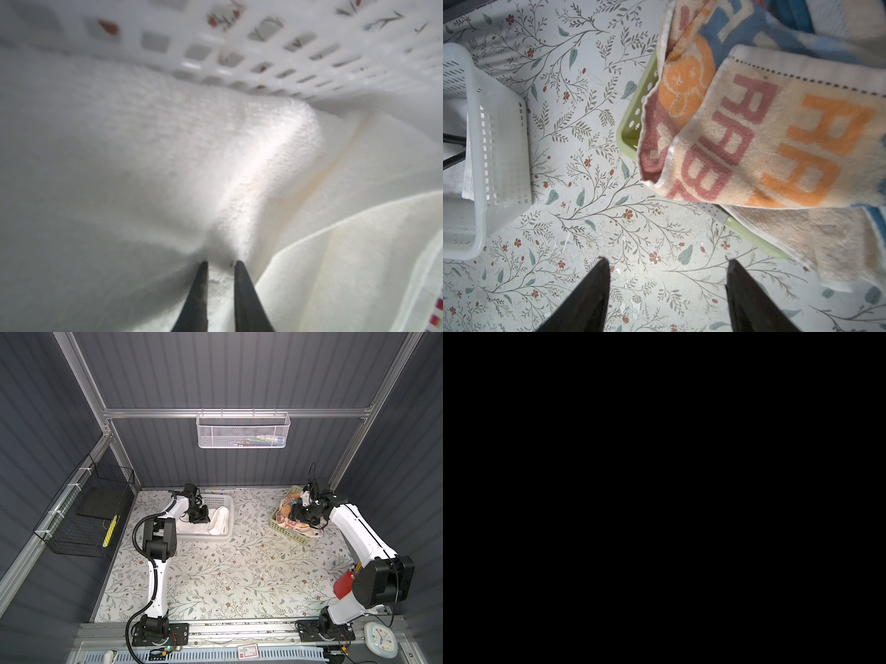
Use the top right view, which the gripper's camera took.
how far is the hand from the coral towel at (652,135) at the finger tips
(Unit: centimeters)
Around 12.5 cm.

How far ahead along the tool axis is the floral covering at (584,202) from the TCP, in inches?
Around 7.7 in.

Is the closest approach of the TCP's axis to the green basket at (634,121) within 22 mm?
No.

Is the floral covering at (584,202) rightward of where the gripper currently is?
No.

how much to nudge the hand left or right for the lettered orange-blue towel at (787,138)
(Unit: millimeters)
Right 98 mm.

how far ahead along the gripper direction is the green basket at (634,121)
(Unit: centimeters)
Around 14.8 cm.

